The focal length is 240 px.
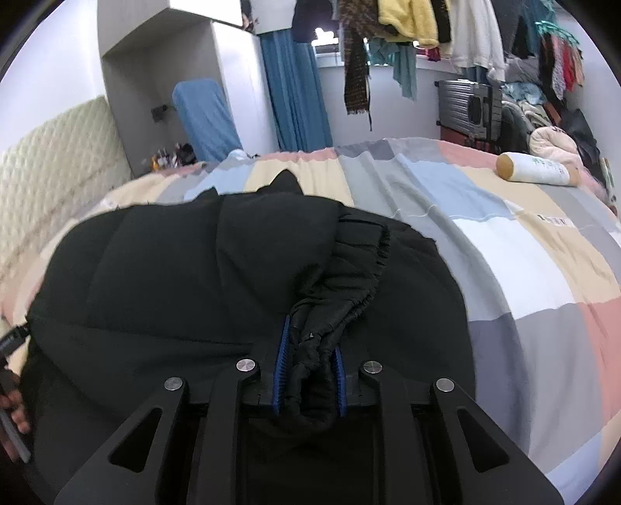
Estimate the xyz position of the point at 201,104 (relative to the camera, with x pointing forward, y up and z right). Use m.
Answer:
(0.757, 0.632, -0.434)

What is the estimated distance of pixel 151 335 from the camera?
0.118 meters

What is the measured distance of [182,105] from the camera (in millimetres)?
662

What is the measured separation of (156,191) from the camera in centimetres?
58.9

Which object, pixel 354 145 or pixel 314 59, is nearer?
pixel 354 145

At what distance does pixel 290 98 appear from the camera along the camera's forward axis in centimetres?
150.3

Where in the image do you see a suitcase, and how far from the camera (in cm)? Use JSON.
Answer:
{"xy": [465, 104], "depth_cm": 104.6}

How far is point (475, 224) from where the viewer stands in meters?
0.285

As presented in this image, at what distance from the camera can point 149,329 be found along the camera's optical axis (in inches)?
4.66

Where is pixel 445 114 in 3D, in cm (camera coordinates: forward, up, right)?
(135.0, 111.0, 105.8)

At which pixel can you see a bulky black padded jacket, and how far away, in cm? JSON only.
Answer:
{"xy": [174, 272], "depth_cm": 13.0}

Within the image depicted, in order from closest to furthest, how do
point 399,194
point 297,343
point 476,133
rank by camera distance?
point 297,343 < point 399,194 < point 476,133

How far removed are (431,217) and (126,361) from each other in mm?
380

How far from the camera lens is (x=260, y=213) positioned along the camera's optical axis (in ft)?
0.469

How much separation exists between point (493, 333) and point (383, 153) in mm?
471

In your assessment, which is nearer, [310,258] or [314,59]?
[310,258]

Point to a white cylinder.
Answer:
(535,168)

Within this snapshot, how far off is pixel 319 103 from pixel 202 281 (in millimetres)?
1846

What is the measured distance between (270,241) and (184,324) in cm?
6.9

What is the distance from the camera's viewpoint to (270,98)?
150.7 centimetres

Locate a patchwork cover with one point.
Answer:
[523, 272]
